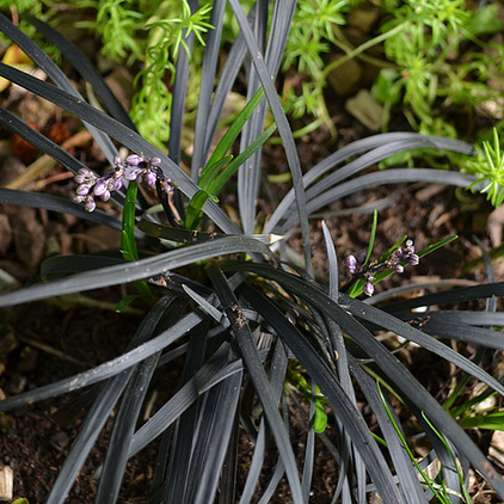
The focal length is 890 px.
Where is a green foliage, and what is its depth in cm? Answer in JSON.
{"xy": [225, 161], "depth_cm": 26.7}
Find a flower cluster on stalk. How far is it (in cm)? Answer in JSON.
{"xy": [120, 179], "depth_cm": 25.7}
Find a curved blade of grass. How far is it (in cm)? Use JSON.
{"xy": [351, 393], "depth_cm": 27.2}
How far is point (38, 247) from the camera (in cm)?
36.7
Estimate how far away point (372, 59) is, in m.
0.407
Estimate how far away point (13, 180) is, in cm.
36.7
